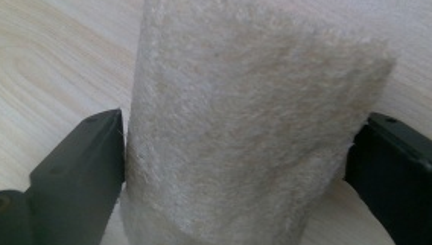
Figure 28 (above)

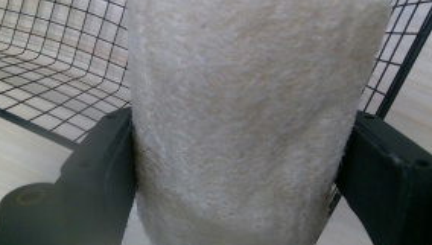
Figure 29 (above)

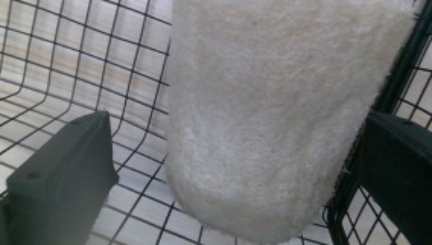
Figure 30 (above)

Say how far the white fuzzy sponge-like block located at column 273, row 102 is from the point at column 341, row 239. About 87 millimetres.
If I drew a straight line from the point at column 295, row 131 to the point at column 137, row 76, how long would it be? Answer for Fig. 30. About 91 millimetres.
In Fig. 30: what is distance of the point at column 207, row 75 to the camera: About 82 millimetres.
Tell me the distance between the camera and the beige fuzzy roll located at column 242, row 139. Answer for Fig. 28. About 74 millimetres.
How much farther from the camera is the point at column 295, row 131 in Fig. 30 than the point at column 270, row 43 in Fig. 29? 31 millimetres.
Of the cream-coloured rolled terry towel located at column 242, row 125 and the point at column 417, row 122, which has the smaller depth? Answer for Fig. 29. The cream-coloured rolled terry towel located at column 242, row 125.
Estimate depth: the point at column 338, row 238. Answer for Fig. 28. About 136 millimetres.
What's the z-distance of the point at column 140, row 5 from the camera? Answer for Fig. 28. About 139 millimetres.
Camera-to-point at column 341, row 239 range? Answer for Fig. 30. About 139 millimetres.
